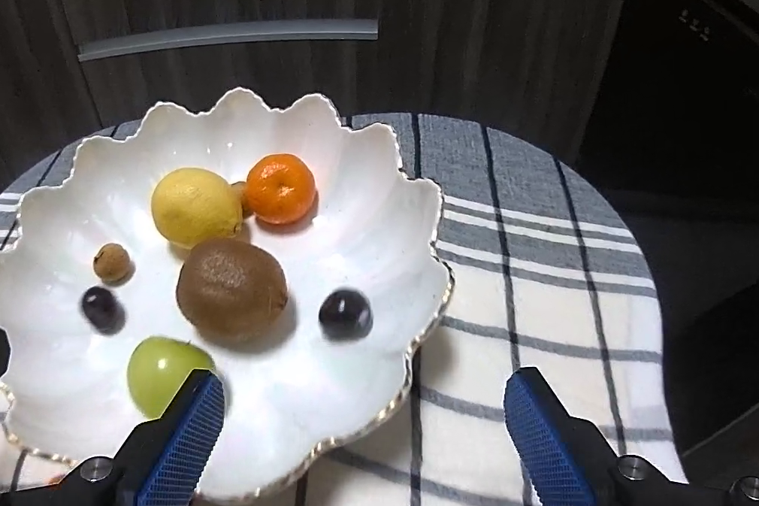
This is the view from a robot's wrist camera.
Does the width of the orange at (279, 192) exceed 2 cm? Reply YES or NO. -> YES
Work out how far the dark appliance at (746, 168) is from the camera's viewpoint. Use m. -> 0.368 m.
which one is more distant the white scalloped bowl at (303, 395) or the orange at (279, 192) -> I'd go with the orange.
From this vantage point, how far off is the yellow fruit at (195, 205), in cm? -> 27.4 cm, roughly.
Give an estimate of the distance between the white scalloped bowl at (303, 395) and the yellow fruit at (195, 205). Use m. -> My estimate is 0.132 m.
